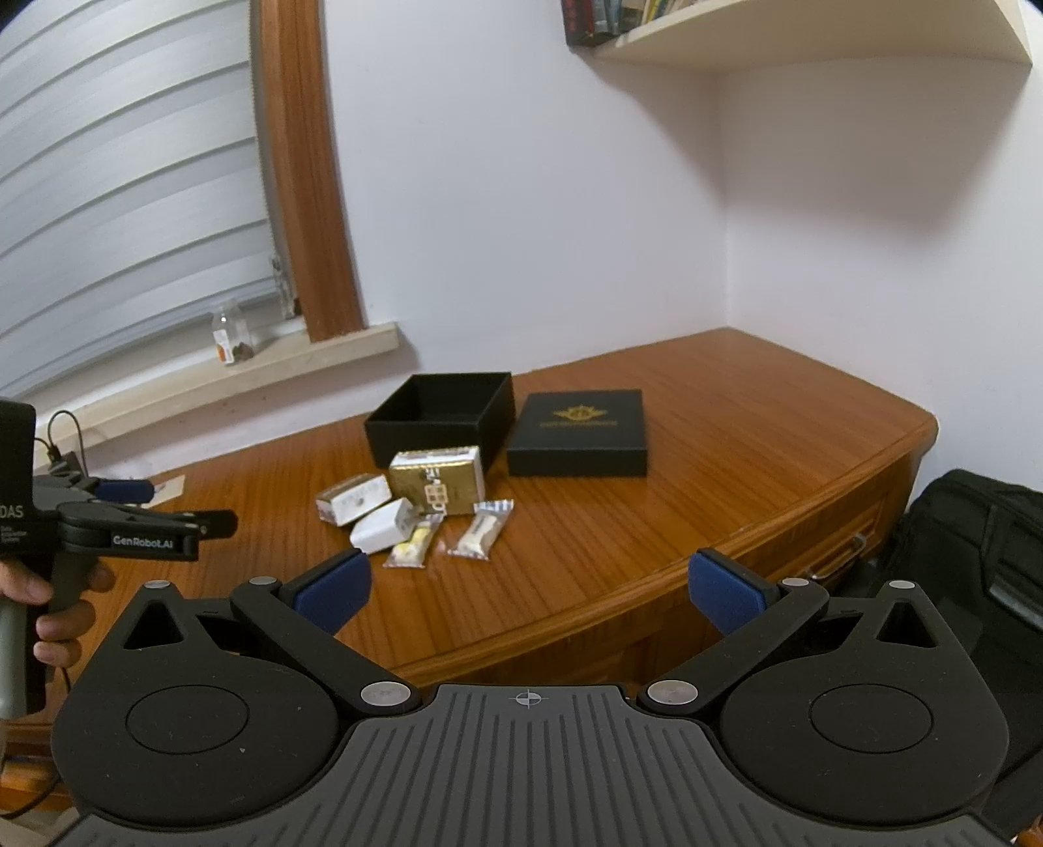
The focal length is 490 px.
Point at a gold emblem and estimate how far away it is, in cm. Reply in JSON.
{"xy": [577, 413], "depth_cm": 50.2}
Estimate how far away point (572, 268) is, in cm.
66.7
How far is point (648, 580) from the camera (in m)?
0.332
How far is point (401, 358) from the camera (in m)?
0.631
